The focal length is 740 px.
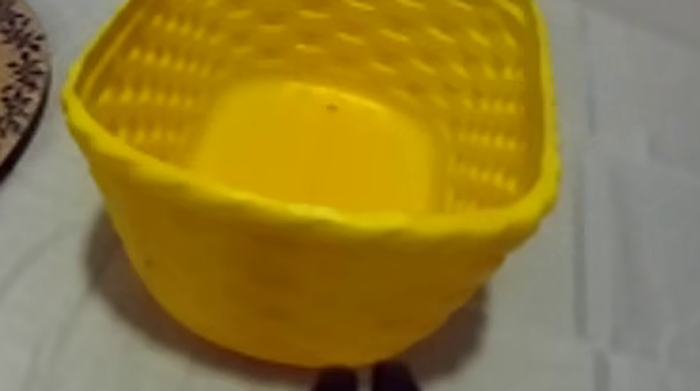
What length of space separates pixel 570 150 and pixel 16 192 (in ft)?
1.059

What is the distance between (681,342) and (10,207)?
1.131 feet

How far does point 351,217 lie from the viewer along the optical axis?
215 mm

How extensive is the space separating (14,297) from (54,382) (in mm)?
48

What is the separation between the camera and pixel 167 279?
0.859ft

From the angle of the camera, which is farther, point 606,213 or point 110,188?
point 606,213

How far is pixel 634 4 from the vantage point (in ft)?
1.975

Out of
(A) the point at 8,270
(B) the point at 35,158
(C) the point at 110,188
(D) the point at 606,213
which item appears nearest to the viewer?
(C) the point at 110,188

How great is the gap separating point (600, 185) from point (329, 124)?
0.549 feet

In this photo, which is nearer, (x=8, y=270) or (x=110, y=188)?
(x=110, y=188)

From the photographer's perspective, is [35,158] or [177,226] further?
[35,158]

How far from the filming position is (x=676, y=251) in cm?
40.2

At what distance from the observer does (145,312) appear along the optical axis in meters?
0.305

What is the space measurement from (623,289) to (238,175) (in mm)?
210

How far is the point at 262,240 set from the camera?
0.222m

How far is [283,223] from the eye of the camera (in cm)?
21.4

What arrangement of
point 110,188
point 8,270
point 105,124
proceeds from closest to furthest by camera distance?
point 110,188 < point 105,124 < point 8,270

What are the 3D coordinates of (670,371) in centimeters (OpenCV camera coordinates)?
(16.0, 8.6, 33.7)

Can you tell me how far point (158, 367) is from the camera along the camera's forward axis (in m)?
0.288

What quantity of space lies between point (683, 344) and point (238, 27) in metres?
0.294

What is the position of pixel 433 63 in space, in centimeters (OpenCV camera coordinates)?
(4.6, -7.4, 40.7)

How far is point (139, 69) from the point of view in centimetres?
30.7

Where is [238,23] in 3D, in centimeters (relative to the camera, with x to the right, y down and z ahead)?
(-6.2, -9.5, 39.6)
